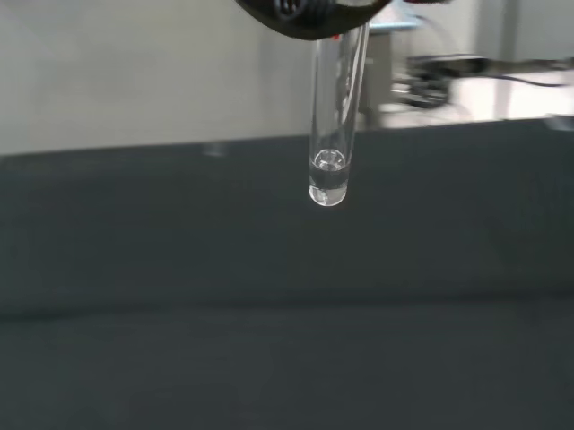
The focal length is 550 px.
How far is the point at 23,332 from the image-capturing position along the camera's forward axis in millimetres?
567

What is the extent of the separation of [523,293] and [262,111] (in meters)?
1.447

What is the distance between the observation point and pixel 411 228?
0.645 meters

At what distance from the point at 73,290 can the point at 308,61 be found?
134.2 cm

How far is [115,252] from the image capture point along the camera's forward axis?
65.6 centimetres

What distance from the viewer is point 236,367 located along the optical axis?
0.510 metres

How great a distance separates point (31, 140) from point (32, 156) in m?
1.210

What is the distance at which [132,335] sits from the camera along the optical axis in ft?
1.811

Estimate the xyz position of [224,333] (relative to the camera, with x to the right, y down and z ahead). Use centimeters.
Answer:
(-6.4, 11.7, 54.3)

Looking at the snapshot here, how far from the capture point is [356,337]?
1.723ft

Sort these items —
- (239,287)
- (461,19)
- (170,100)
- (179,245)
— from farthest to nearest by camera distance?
1. (461,19)
2. (170,100)
3. (179,245)
4. (239,287)

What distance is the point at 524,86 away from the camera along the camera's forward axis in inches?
101.63

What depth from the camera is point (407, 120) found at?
2383mm

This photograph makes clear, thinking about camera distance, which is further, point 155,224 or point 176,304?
point 155,224

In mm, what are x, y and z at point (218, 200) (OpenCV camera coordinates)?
(-94, -21, 721)

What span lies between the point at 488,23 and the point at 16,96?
1.714 m

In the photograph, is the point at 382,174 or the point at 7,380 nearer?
the point at 7,380

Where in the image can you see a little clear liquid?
(328, 180)
